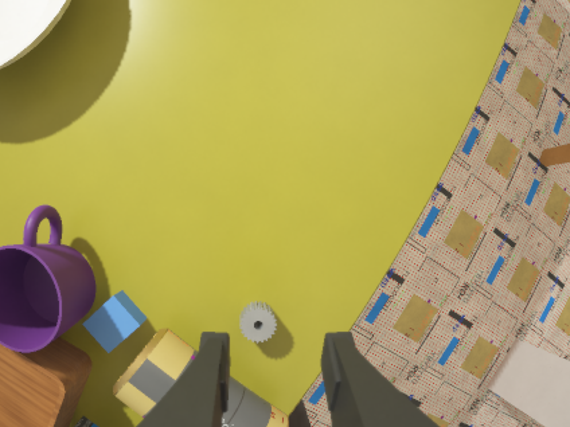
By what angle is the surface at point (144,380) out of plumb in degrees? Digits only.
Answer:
81
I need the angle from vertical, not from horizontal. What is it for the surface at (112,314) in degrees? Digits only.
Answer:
90
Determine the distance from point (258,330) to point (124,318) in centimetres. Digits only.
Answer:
10.1
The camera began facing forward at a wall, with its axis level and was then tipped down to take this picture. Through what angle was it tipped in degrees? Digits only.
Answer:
84
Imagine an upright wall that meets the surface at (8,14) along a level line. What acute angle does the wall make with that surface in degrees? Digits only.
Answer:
90
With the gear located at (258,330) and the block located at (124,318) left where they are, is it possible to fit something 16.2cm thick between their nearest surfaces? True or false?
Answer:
False.
